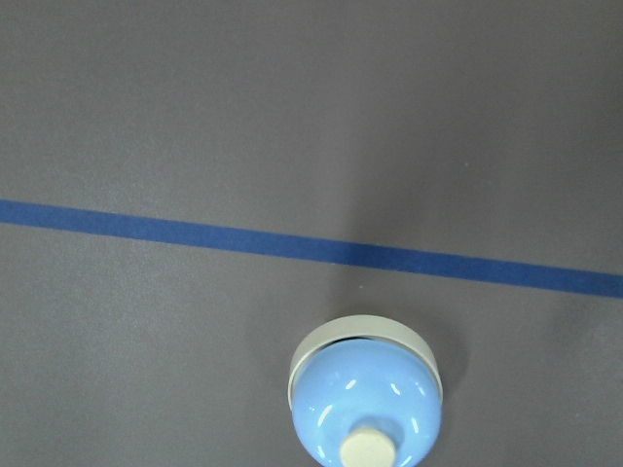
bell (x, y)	(366, 399)
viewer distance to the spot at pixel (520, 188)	163 mm.
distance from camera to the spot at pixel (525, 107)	154 mm.
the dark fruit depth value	No dark fruit in view.
